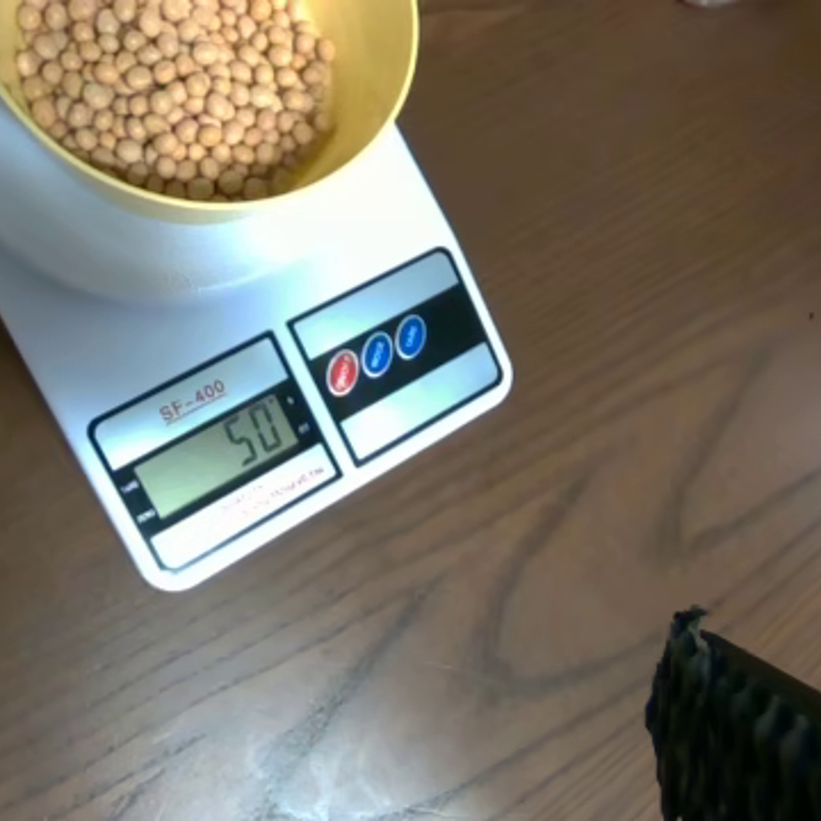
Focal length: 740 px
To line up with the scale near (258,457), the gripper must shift left.
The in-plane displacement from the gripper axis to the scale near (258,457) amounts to 17 millimeters left and 49 millimeters down.
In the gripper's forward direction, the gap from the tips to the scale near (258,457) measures 142 millimeters.
